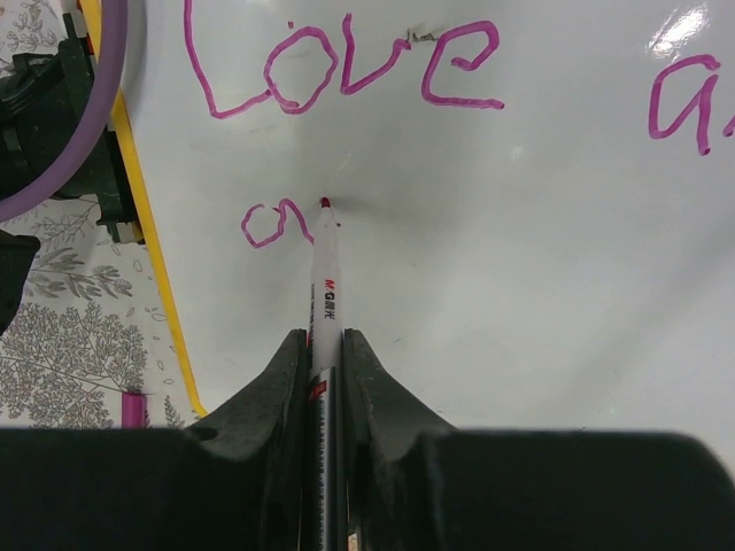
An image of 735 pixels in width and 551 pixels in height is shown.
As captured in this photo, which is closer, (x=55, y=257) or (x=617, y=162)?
(x=617, y=162)

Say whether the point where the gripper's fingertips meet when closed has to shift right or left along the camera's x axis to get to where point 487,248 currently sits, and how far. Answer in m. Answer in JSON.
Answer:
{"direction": "right", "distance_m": 0.058}

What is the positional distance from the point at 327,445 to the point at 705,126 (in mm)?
147

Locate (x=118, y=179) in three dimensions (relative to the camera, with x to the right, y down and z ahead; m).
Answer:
(-0.100, -0.039, 0.192)

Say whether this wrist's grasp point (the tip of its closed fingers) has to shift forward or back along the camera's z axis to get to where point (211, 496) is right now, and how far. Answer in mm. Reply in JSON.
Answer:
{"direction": "back", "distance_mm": 106}

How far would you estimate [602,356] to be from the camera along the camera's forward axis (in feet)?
0.747

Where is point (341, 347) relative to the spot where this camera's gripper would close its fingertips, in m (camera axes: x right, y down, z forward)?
(0.006, -0.001, -0.017)

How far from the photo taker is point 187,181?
0.183m

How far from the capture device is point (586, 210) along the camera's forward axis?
0.179m

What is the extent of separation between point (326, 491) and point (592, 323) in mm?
159

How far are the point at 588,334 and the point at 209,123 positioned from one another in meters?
0.176

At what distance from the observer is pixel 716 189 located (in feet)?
0.559

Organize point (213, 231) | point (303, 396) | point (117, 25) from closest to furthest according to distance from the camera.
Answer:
point (303, 396) < point (117, 25) < point (213, 231)

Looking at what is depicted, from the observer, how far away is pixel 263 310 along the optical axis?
223 mm

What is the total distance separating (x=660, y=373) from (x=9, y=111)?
29.5cm

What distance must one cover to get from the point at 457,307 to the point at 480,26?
110 mm

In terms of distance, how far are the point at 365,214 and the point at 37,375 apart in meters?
0.279

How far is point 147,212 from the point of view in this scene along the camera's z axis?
0.636ft

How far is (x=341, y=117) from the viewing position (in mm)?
162

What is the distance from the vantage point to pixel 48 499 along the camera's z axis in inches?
1.17

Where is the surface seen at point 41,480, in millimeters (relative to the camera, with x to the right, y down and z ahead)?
(-21, 13, 31)

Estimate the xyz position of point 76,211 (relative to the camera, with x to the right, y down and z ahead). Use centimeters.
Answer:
(-20.4, -4.5, 33.2)

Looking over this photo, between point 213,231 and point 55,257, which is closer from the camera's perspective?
point 213,231

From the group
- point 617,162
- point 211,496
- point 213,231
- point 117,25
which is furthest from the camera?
point 213,231

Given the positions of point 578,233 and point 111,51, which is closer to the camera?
point 111,51

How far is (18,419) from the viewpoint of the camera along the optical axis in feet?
1.044

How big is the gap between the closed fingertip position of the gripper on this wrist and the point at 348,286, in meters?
0.063
